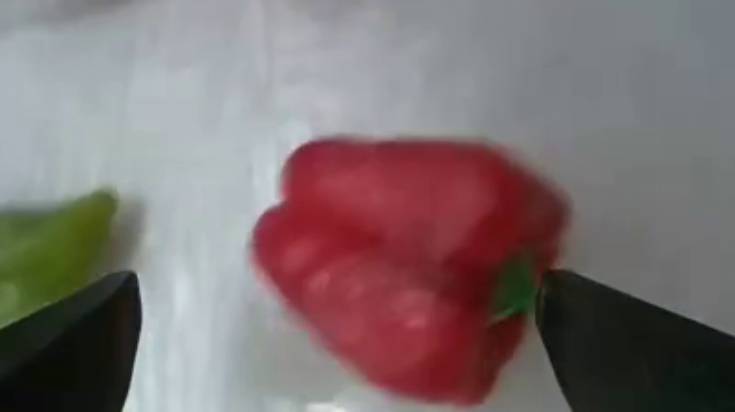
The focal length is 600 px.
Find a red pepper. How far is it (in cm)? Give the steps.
Position in the image: (407, 240)
Opposite edges: (349, 363), (456, 144)
Apparent span = √((456 − 349)² + (363 − 144)²) = 244 px
Actual span ≈ 5.6 cm
Depth = focal length × actual span ÷ apparent span = 600 × 5.6 ÷ 244 = 13.8 cm
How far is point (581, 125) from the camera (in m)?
0.18
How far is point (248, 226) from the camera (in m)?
0.20
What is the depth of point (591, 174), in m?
0.18
